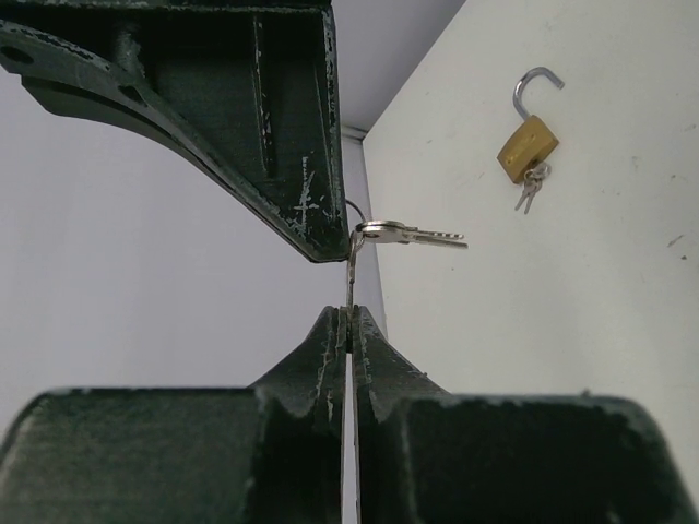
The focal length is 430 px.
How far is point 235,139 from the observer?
13.8 centimetres

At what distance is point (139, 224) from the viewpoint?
0.67 metres

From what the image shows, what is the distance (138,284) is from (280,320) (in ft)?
0.73

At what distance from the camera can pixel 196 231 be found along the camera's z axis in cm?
70.7

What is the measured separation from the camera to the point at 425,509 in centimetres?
2.9

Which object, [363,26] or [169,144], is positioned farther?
[363,26]

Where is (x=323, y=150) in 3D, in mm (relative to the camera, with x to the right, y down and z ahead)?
(-9, -39, 145)

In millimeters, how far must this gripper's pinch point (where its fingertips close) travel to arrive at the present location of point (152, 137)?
98

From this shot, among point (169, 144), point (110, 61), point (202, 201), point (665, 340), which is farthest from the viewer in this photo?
point (202, 201)

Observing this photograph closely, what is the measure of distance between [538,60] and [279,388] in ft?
1.88

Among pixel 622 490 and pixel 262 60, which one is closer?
pixel 622 490

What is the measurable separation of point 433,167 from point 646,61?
32.8cm

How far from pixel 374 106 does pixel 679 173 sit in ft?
2.11

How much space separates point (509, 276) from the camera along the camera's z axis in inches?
20.70

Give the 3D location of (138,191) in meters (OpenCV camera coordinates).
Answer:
(-0.345, -0.122, 0.692)

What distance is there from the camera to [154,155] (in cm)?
73.1

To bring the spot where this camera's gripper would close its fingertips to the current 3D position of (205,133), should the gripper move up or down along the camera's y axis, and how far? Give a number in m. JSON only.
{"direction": "up", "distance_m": 0.060}

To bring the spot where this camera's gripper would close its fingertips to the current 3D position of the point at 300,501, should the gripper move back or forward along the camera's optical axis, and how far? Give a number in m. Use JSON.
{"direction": "back", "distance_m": 0.098}

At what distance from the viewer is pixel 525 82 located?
1.747 ft

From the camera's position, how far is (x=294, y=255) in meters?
0.77

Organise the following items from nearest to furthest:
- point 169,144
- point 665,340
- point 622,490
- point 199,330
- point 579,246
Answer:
point 622,490 → point 169,144 → point 665,340 → point 579,246 → point 199,330

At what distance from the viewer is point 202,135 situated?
0.442ft

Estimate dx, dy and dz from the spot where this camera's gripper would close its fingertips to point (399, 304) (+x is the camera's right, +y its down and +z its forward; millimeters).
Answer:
(84, 47, 590)

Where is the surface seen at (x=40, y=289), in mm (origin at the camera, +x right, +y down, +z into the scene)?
(-421, 32, 576)

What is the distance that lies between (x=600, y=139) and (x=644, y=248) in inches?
4.94

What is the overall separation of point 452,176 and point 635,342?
0.35 metres

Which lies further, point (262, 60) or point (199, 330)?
point (199, 330)
